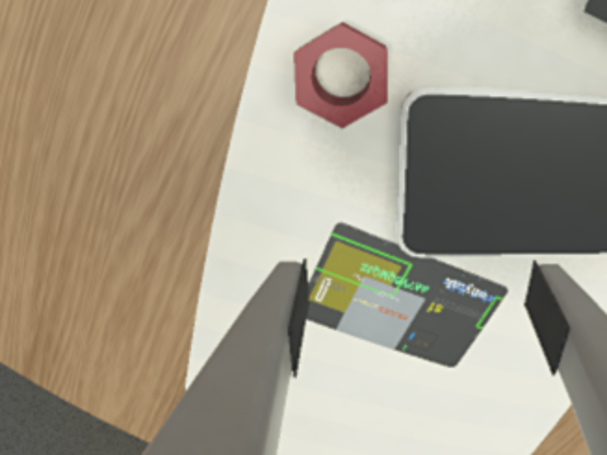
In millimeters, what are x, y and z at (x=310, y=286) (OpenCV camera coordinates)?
(3, 27, 223)

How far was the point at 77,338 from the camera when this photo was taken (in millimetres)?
262

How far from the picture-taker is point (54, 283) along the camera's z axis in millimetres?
245

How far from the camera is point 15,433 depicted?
1.772 feet

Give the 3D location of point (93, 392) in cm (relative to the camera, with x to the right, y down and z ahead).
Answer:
(-13.2, 10.2, 28.2)

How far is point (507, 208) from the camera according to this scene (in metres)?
0.187

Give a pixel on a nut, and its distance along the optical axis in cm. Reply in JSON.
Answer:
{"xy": [335, 103], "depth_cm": 17.3}

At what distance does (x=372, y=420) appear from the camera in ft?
0.857

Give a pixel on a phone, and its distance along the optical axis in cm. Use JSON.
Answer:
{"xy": [552, 173], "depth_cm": 17.8}

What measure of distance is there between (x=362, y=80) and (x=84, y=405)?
0.854 feet

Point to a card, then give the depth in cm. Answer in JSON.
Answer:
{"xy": [400, 298], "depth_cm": 22.1}

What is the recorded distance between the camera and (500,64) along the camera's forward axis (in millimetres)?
170

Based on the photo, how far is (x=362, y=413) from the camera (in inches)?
10.20

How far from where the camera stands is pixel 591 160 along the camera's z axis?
0.173 meters
